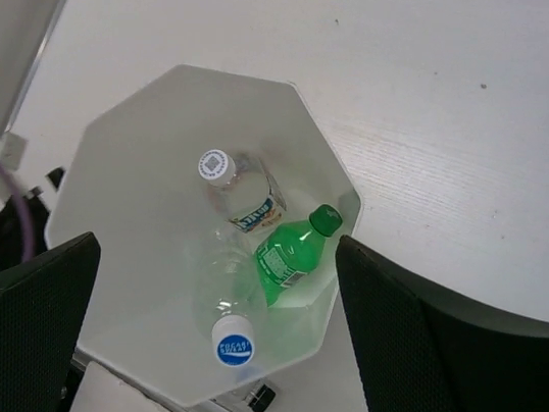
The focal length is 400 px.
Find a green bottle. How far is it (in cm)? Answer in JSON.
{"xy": [288, 256], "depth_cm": 41.4}
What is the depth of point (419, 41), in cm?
50.4
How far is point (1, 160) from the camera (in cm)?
40.8
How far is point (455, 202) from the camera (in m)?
0.458
